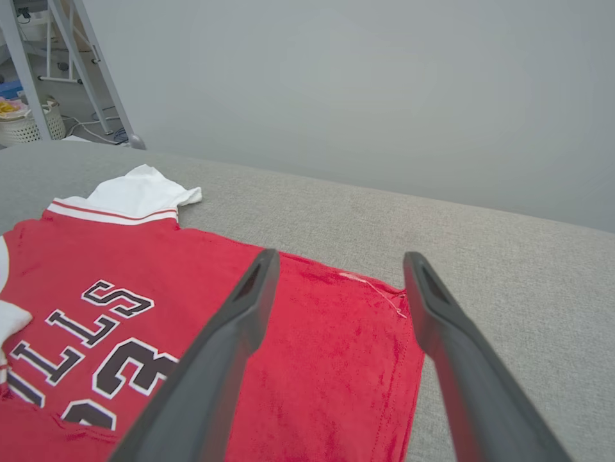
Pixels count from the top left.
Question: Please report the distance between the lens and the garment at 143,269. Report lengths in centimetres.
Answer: I'd say 31.5 centimeters.

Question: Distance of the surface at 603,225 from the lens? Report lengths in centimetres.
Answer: The surface at 603,225 sits about 54.6 centimeters away.

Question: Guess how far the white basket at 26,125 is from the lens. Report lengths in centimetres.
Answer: Approximately 135.2 centimeters.

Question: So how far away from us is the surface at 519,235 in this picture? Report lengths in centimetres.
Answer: About 35.8 centimeters.

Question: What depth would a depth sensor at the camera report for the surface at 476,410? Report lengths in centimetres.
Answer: The surface at 476,410 sits about 5.9 centimeters away.

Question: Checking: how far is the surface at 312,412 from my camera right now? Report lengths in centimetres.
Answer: I'd estimate 21.3 centimeters.

